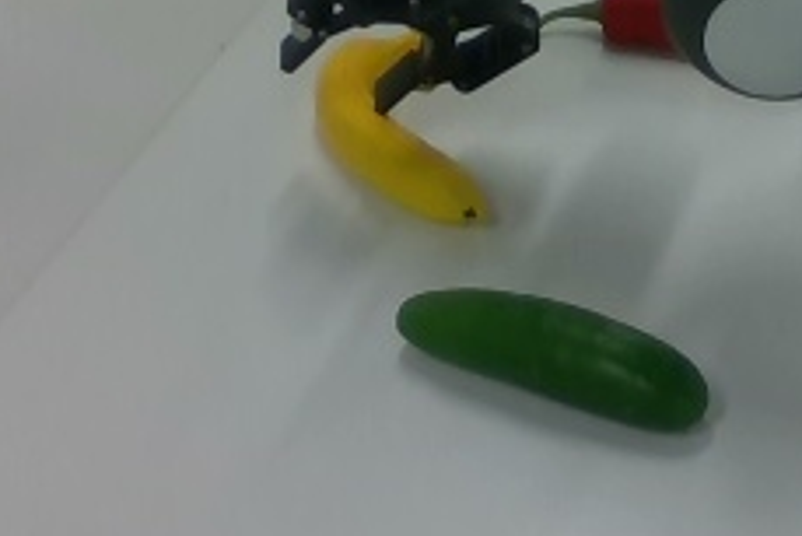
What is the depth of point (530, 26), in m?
1.153
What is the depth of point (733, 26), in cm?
94.6
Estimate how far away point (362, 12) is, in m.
1.120
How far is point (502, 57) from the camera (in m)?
1.159
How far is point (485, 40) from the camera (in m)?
1.169
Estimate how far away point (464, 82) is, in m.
1.174
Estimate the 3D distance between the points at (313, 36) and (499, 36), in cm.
10.0
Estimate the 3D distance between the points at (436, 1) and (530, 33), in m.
0.059
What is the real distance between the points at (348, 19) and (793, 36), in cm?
28.0
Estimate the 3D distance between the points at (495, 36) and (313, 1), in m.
0.103
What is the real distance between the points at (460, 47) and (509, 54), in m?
0.038
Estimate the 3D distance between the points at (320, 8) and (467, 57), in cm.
9.4
